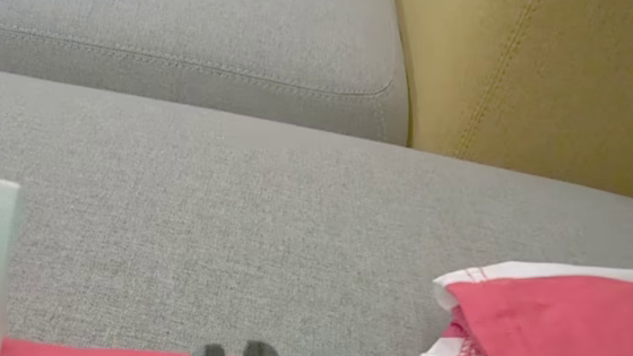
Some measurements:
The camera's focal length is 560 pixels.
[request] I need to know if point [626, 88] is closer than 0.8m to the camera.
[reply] yes
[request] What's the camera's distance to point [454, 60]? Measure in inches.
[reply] 21.2in
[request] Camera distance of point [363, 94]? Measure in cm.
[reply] 56.2cm
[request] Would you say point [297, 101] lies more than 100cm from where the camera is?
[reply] no
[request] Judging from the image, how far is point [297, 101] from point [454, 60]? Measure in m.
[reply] 0.141m
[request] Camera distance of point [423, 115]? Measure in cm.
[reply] 57.3cm
